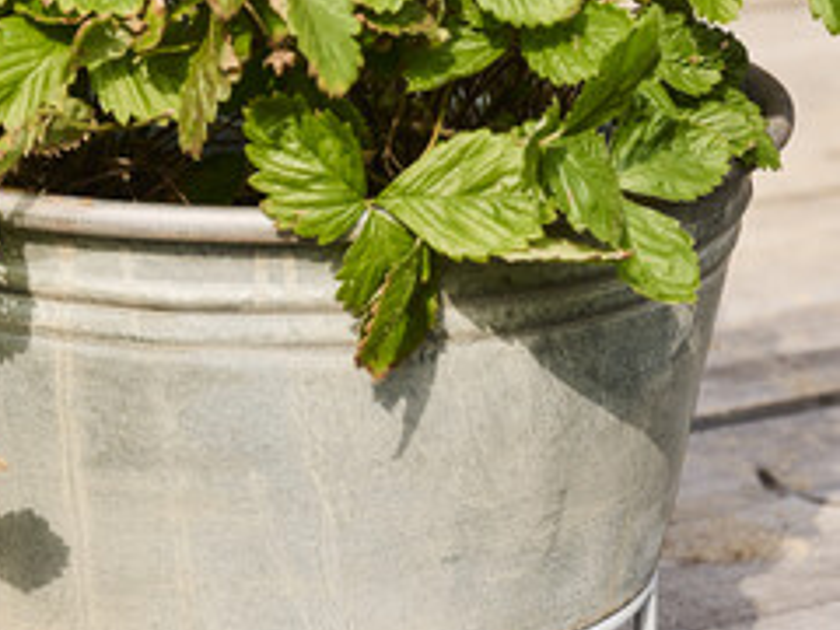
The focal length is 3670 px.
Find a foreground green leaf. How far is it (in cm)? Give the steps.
Pixel: (467, 197)
Opposite edges: (383, 194), (540, 201)
Size in the image = √((540 − 383)² + (201 − 194)²) = 157 px
Actual size ≈ 5.2 cm
Depth = focal length × actual size ÷ size in the image = 3670 × 5.2 ÷ 157 = 121.6 cm
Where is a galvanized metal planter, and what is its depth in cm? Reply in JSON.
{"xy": [278, 446], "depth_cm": 124.2}
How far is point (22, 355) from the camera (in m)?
1.252
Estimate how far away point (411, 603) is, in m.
1.274
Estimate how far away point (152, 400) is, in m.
1.240
